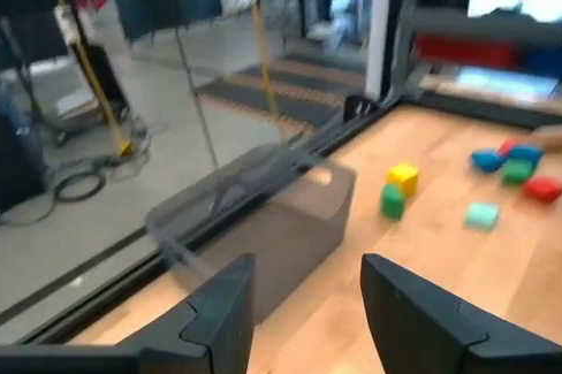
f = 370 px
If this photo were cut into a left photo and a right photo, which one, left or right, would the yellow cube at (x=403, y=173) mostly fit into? right
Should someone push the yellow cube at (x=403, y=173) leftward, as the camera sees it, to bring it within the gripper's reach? yes
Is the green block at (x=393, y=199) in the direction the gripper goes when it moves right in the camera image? yes
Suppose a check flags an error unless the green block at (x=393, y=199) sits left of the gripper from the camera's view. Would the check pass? no
